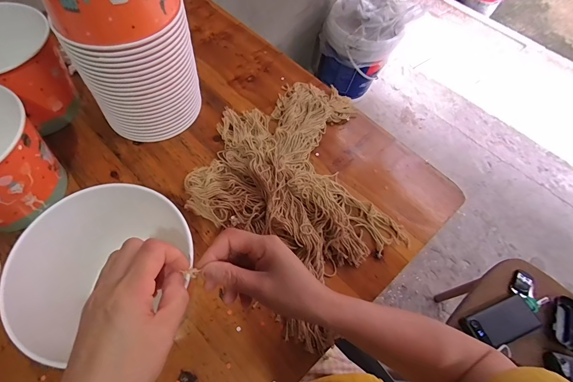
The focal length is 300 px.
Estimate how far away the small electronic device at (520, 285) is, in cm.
69.6
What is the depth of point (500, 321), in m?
0.64
